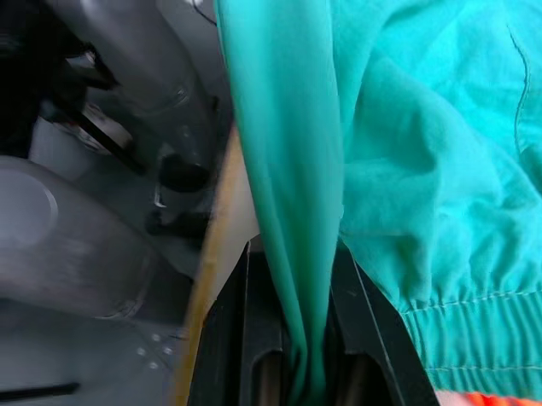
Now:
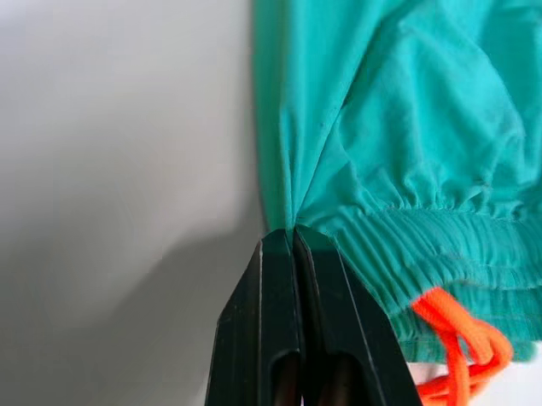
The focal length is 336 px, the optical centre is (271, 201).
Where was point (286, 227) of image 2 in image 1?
moved
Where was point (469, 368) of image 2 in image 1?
out of view
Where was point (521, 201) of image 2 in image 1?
out of view
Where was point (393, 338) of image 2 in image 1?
on the gripper
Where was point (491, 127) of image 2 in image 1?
out of view
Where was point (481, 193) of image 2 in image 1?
out of view
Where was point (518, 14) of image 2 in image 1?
out of view
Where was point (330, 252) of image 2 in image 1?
on the gripper
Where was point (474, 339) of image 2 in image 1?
out of view
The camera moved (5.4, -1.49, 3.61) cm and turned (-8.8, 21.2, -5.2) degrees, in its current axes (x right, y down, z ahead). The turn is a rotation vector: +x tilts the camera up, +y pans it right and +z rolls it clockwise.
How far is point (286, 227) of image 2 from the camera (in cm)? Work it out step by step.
In image 1: it moved, so can't triangulate
Depth by eye ≈ 9.1 cm
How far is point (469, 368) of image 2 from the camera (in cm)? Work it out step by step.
In image 1: out of view, so can't triangulate
Depth by eye ≈ 9.6 cm
